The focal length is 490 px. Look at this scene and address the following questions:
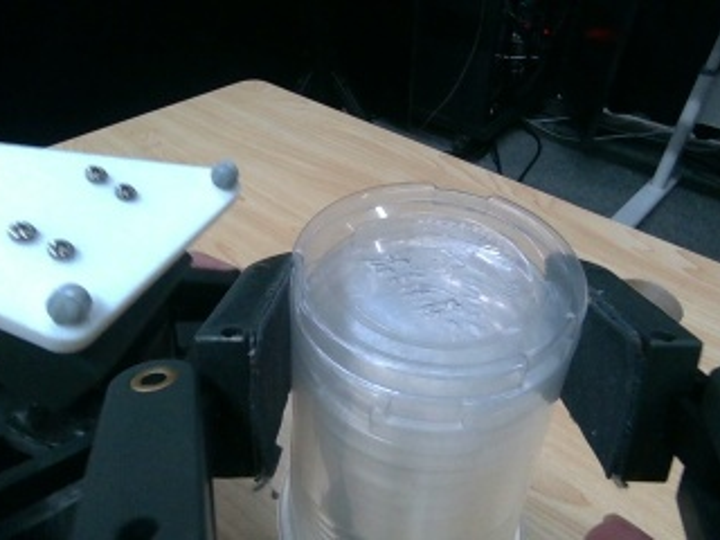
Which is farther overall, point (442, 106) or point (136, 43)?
point (442, 106)

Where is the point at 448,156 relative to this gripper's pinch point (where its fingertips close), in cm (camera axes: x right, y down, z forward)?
(8.2, -12.6, 40.0)

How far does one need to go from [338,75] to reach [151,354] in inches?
60.29

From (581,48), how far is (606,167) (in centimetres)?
47.8

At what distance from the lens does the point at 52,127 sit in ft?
3.550

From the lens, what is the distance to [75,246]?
0.095m

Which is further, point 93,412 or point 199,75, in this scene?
point 199,75

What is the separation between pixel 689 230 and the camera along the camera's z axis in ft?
4.676

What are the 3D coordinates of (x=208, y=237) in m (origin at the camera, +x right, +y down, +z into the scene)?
(-0.123, -0.027, 0.401)

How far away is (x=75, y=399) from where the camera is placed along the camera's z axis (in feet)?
0.380

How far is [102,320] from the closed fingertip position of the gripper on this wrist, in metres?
0.063

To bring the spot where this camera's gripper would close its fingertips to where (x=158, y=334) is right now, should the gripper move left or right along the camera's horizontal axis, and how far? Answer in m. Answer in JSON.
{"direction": "left", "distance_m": 0.071}

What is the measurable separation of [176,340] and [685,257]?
0.391 metres

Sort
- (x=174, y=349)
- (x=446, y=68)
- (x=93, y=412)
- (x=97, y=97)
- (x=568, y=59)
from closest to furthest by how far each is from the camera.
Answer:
(x=93, y=412) → (x=174, y=349) → (x=97, y=97) → (x=446, y=68) → (x=568, y=59)

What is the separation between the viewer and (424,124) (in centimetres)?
178.7

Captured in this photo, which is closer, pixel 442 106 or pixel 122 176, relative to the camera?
pixel 122 176

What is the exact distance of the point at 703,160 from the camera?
168.3 centimetres

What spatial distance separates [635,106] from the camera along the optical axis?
6.116 feet

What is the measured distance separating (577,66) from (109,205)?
6.850ft

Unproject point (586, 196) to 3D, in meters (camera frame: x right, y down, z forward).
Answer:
(0.736, -0.238, 1.566)

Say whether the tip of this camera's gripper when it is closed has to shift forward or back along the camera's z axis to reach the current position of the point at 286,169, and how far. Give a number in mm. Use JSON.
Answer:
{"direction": "forward", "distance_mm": 373}

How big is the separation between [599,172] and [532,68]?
17.86 inches

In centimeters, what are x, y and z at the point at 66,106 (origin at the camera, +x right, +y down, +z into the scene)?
(-64.4, -35.9, 108.5)

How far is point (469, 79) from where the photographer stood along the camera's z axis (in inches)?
63.26

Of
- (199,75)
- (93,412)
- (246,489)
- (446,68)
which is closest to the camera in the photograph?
(93,412)

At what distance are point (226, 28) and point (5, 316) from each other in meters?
1.395

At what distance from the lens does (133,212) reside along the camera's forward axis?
0.344 ft
